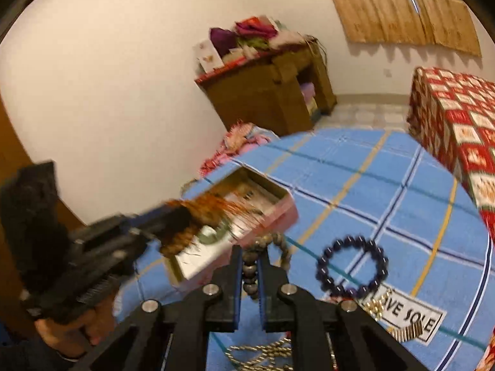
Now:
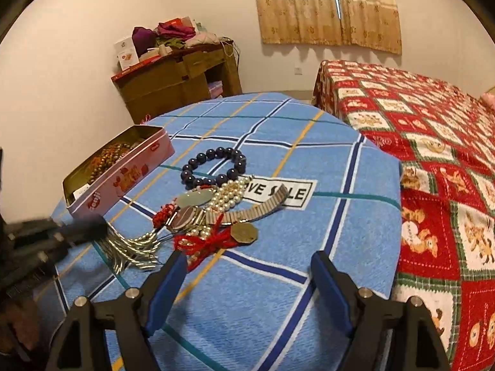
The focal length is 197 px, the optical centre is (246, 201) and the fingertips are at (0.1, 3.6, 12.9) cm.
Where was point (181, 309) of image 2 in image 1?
out of view
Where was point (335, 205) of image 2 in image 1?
[449, 347]
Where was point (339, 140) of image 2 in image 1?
[473, 253]
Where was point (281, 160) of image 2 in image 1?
[422, 273]
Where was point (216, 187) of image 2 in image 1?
[357, 300]
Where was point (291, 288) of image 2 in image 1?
out of view
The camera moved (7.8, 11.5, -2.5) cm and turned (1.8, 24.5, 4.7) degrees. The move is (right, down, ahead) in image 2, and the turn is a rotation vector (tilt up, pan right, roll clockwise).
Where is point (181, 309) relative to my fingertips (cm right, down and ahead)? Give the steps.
Same point in image 1: out of view, so can't triangulate
Estimated depth ≈ 12.1 cm
Right of the camera ≈ -4.7 cm
Down from the camera ≈ 7.8 cm
From the fingertips = (right, down, depth) - fingertips = (-4.7, 7.8, 12.1) - (0.1, 3.6, 12.9) = (-4.8, 4.2, -0.8) cm
Between the fingers? no
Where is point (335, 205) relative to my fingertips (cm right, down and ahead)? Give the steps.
Same point in image 1: (449, 347)
Lens distortion: too large to triangulate
Estimated depth ≈ 15.0 cm
Right of the camera ≈ 7.3 cm
Down from the camera ≈ 0.4 cm
From the fingertips = (right, down, depth) - fingertips = (7.3, 0.4, 15.0) - (0.1, 3.6, 12.9) = (7.2, -3.2, 2.1) cm
Between the fingers? no
